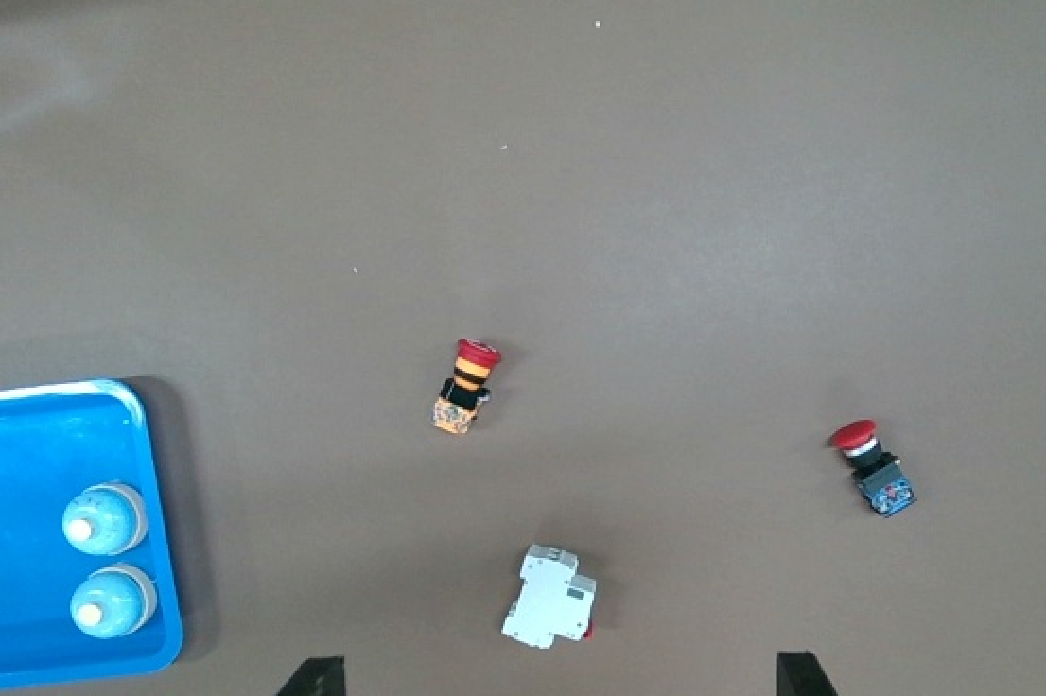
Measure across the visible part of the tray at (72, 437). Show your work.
Actual span ≈ 26.1 cm
Edge pixels: (61, 383), (93, 677)
Apparent span = √((93 - 61)² + (677 - 383)²) = 296 px
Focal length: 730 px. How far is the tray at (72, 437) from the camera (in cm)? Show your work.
Distance from the camera = focal length · actual span / apparent span = 730 · 26.1 / 296 = 64.4 cm
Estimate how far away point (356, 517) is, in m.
0.655
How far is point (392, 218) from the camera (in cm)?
62.9
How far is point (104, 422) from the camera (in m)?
0.652
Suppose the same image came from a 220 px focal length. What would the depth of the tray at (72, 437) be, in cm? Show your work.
Distance from the camera = focal length · actual span / apparent span = 220 · 26.1 / 296 = 19.4 cm
